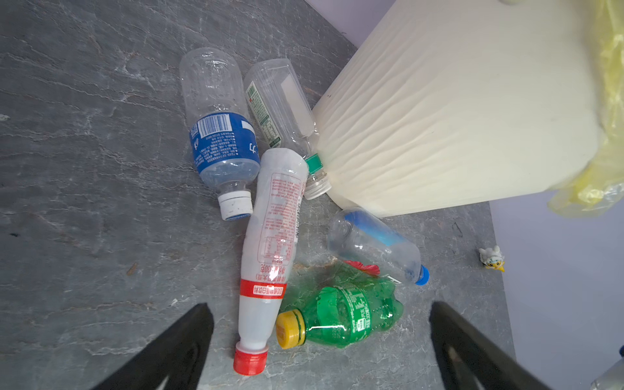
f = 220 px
- If the blue-labelled bottle located at (224, 147) were laid flat and centered on top of the yellow cap located at (289, 324), would it overhang the edges?
= yes
- If you crop this photo a little at a time from the bottom edge, which of the blue-labelled bottle located at (224, 147) or the red cap located at (250, 363) gets cut off first?
= the red cap
- Claim one: the blue-labelled bottle located at (224, 147) is bigger than the yellow cap located at (289, 324). Claim two: the yellow cap located at (289, 324) is bigger than the blue-labelled bottle located at (224, 147). Which claim is true, claim one or claim two?
= claim one
